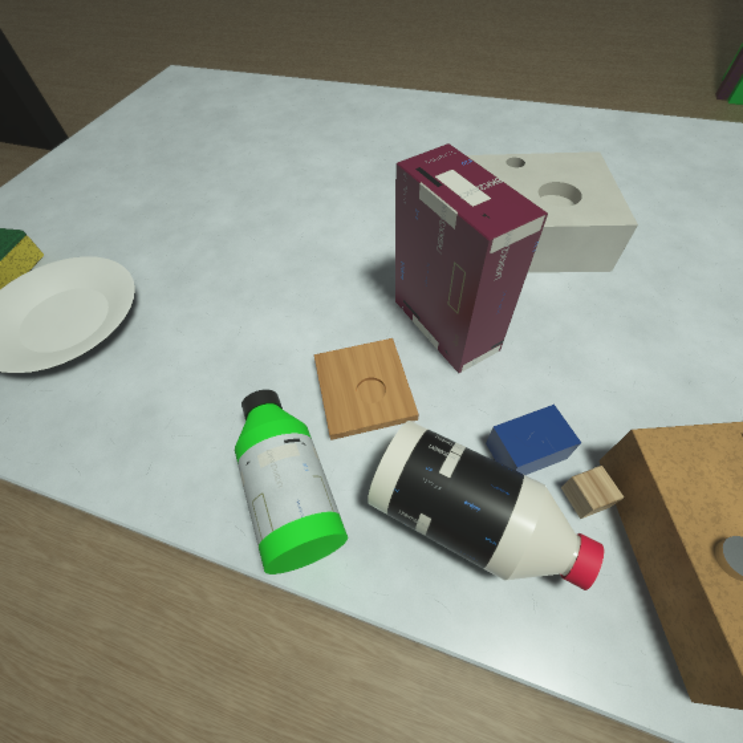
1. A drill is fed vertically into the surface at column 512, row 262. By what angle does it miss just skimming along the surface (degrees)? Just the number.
0
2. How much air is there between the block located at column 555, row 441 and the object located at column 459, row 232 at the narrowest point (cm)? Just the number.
6.9
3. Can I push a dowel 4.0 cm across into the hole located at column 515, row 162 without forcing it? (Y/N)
N
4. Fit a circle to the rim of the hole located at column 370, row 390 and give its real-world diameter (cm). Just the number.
2.6
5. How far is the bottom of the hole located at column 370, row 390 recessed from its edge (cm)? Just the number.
0.4
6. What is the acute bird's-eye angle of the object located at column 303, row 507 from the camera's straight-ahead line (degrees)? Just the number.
19
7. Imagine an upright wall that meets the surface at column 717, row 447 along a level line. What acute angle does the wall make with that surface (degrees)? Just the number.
90
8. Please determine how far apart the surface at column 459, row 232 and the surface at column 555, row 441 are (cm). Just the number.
16.5
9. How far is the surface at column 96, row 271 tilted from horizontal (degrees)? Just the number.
25
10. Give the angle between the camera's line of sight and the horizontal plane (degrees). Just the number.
56
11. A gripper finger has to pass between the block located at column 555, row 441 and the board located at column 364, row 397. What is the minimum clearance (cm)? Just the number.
5.8
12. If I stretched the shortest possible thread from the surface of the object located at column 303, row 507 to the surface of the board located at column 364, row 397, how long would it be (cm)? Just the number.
1.8
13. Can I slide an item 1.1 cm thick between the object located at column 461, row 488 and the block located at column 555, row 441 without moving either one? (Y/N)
N
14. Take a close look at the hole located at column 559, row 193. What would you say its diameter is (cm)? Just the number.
4.3
